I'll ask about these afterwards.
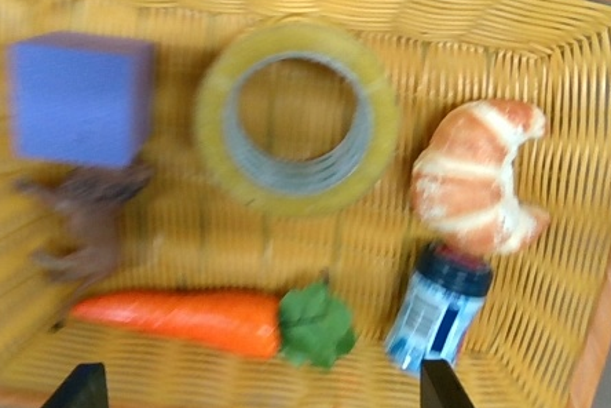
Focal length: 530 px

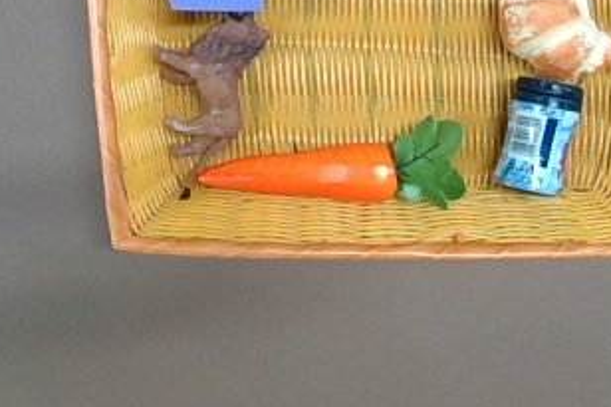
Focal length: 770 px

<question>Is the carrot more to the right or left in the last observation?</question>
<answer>right</answer>
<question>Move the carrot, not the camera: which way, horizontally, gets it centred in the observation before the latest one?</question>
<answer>right</answer>
